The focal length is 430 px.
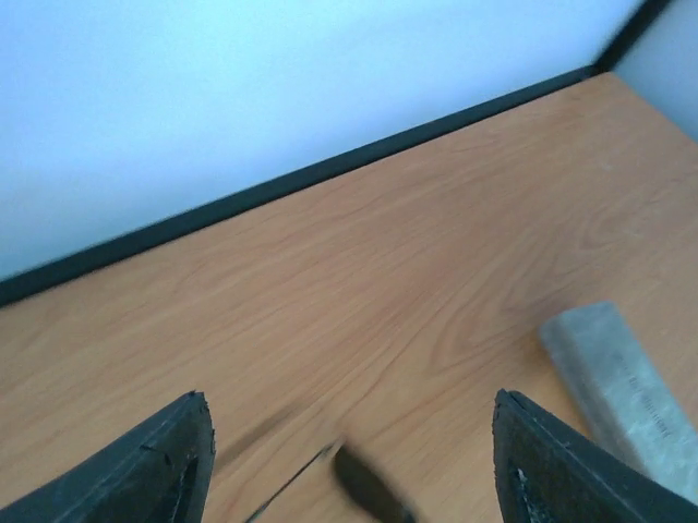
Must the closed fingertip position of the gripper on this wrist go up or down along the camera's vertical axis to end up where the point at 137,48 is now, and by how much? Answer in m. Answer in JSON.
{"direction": "up", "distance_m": 0.153}

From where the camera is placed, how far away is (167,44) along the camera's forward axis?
24.0cm

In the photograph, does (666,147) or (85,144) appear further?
(666,147)

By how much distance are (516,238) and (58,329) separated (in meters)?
0.405

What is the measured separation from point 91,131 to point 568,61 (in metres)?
0.670

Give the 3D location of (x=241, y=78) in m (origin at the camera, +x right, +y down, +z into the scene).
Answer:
(-0.072, -0.127, 0.293)

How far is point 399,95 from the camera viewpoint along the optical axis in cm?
43.1

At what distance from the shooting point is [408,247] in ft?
1.298

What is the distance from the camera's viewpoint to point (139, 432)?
73mm

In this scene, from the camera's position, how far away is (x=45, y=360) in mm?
275

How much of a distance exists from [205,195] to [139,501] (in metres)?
0.327

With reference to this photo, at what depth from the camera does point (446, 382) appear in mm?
337

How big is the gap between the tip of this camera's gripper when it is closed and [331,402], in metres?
0.223

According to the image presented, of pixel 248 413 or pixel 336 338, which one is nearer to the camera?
pixel 248 413

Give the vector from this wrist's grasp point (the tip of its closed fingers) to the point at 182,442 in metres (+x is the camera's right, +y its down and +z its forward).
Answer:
(-0.033, 0.000, -0.013)

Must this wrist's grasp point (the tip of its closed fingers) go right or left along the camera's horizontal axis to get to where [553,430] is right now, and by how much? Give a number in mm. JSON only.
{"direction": "right", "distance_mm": 34}

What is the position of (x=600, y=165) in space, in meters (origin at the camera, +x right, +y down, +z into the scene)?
(0.325, -0.125, 0.539)

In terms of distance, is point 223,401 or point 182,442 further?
point 223,401

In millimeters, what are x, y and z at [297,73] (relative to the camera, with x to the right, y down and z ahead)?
(-37, -143, 321)

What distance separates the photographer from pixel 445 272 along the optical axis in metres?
0.392

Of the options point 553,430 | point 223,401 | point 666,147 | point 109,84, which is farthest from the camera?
point 666,147

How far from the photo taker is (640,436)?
1.029 feet

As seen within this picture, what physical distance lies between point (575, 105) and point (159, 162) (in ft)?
1.851

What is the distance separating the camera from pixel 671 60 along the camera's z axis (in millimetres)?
654

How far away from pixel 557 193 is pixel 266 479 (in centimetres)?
42.7

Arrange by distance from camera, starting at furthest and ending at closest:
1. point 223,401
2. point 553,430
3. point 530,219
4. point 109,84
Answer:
point 530,219 > point 223,401 > point 109,84 > point 553,430
